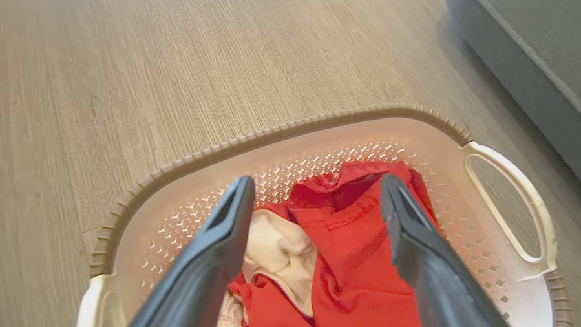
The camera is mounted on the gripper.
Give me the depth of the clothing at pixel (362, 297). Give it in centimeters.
26.5 centimeters
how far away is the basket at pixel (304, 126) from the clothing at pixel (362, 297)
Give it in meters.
0.151 meters
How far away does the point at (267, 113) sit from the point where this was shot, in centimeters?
42.7 centimeters
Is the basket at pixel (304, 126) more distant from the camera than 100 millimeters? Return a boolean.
True
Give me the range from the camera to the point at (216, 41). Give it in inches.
18.6 inches
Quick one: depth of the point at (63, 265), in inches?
13.3 inches
